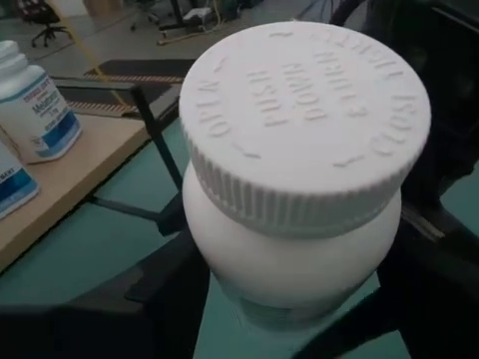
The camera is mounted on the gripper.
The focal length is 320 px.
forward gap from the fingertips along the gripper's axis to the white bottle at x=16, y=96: 13cm
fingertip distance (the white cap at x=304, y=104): 6cm
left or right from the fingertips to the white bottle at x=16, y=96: left
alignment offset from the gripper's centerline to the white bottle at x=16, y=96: left 18cm, then up 4cm
